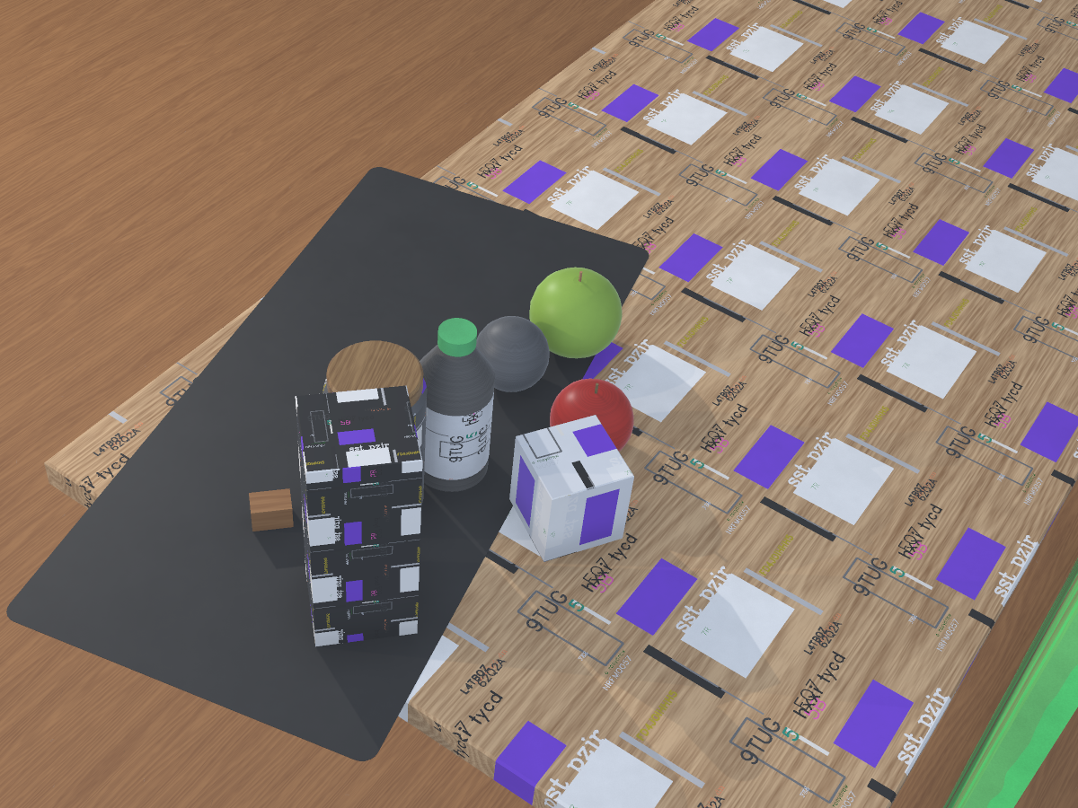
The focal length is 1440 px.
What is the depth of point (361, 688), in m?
1.06
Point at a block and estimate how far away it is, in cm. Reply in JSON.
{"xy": [270, 510], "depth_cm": 113.7}
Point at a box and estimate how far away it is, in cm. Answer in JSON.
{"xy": [570, 487], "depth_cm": 110.4}
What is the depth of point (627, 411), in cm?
120.1
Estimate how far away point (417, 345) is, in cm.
131.3
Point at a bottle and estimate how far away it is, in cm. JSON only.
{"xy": [457, 408], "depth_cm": 112.4}
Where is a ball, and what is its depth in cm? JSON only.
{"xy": [515, 352], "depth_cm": 123.3}
